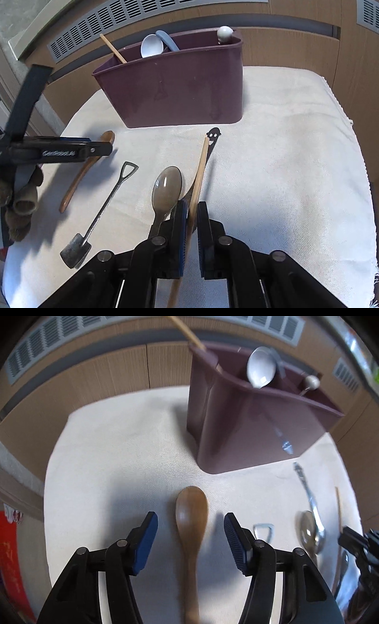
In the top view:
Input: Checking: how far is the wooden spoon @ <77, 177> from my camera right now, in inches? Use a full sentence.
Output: Measured from the camera, the wooden spoon @ <77, 177> is 8.7 inches away.
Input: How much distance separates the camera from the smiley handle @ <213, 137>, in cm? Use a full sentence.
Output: The distance between the lens and the smiley handle @ <213, 137> is 21.1 centimeters.
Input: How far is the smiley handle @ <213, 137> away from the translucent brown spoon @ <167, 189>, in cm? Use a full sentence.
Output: A string stretched from the smiley handle @ <213, 137> to the translucent brown spoon @ <167, 189> would measure 8.7 centimeters.
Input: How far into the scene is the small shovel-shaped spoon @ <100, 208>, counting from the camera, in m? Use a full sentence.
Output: The small shovel-shaped spoon @ <100, 208> has a depth from the camera of 0.182 meters.
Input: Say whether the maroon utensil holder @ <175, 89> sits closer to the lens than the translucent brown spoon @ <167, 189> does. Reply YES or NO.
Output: NO
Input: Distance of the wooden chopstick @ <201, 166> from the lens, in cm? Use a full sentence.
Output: In camera coordinates, the wooden chopstick @ <201, 166> has a depth of 16.1 centimeters.
